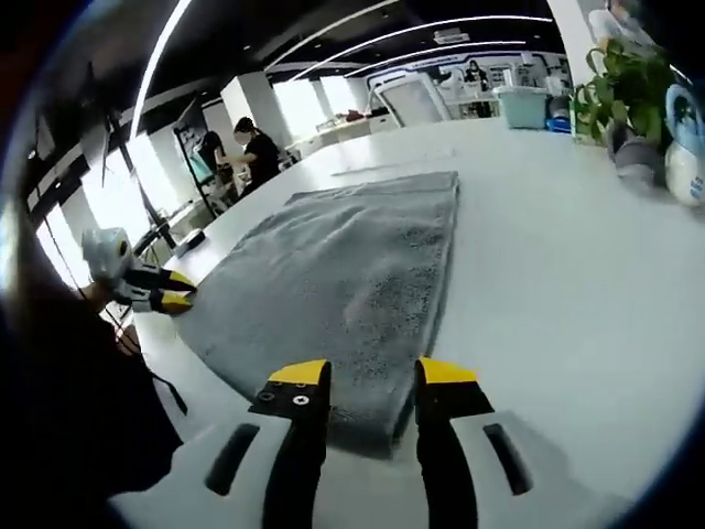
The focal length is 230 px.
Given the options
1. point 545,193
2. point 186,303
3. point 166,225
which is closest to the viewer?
point 545,193

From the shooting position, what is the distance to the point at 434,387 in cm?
7.8

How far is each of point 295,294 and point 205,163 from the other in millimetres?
1898

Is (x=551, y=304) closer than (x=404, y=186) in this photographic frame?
Yes

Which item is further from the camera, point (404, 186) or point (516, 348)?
point (404, 186)

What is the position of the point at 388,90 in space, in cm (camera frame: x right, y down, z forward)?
(12.5, -92.7, 105.6)

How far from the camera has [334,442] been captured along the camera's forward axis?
102mm

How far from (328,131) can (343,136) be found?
0.22 metres

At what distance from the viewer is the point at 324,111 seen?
5.22 m

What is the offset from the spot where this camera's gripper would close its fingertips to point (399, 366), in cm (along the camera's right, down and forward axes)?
(0.9, 1.2, 0.4)

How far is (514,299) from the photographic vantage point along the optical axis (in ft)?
0.46

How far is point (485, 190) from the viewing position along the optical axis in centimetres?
27.5

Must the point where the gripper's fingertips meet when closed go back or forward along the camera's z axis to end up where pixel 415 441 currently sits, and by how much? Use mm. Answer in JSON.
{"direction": "back", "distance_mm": 35}

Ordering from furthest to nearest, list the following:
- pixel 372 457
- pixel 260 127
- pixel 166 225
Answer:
pixel 260 127 → pixel 166 225 → pixel 372 457

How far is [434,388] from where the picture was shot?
0.254 ft

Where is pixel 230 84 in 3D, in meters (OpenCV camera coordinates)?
(-2.461, -3.154, 2.818)

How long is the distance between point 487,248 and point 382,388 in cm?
14.7

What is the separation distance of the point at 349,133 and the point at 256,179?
61.64 inches

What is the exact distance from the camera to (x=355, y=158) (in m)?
0.66

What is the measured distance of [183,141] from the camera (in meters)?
1.30

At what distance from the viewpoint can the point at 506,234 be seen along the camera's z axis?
7.67 inches

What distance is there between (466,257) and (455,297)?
4.6 centimetres

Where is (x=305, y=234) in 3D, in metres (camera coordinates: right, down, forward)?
(-0.083, -0.032, 0.313)

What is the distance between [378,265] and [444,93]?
3201 mm

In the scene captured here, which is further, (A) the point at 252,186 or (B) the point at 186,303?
(A) the point at 252,186

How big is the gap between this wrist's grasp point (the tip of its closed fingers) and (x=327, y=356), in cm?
4.7

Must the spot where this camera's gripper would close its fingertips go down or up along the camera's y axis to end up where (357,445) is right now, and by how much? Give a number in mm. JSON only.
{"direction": "down", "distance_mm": 49}
